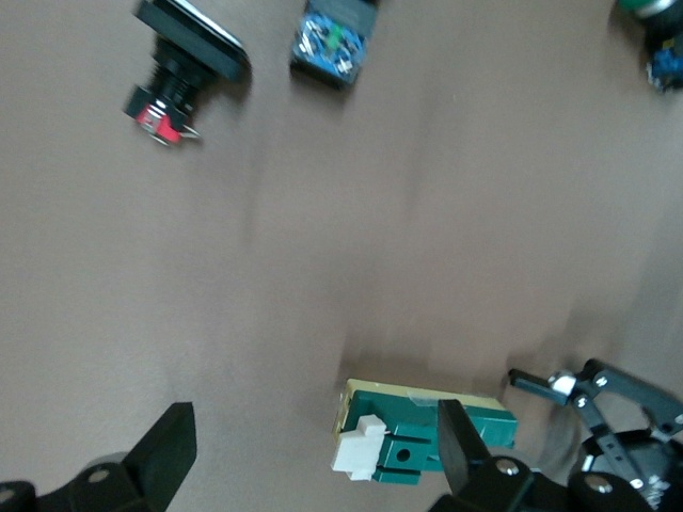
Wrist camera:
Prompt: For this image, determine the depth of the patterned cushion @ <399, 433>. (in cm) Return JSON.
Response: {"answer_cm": null}

Prompt: Give a pixel on a switch, and its distance along the optical axis in cm. Return JSON.
Response: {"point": [427, 433], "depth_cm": 25}

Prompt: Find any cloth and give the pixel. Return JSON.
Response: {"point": null}

